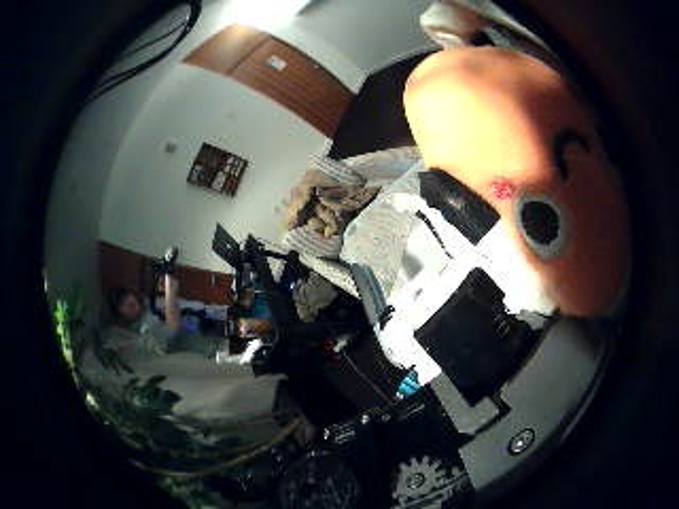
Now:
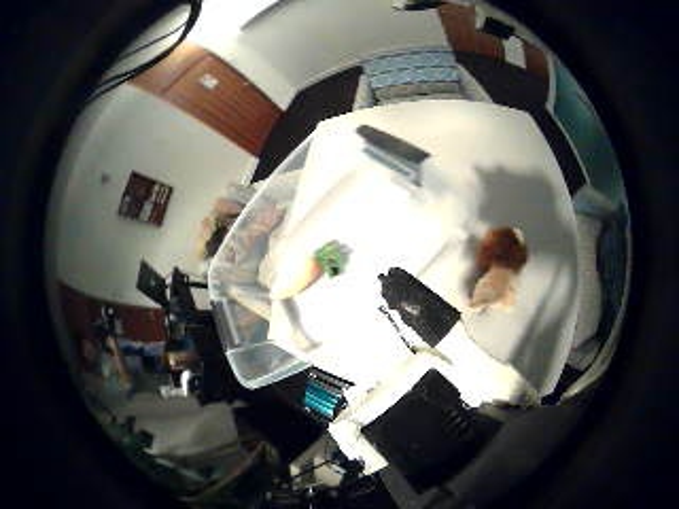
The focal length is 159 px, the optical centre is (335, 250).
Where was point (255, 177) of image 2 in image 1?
[332, 156]
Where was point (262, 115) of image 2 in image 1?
[333, 97]
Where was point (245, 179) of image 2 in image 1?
[318, 159]
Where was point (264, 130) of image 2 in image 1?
[336, 112]
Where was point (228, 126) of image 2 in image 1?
[300, 106]
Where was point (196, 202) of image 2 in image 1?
[269, 177]
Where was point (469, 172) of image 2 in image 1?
out of view
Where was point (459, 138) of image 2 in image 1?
out of view
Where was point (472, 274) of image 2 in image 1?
out of view
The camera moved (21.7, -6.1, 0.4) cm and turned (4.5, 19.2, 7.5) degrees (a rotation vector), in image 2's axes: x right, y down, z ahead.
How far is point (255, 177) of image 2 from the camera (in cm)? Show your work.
Same point in image 1: (332, 156)
Lens distortion: too large to triangulate
Depth: about 230.8 cm
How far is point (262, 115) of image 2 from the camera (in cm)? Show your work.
Same point in image 1: (333, 97)
Lens distortion: too large to triangulate
Depth: about 221.7 cm
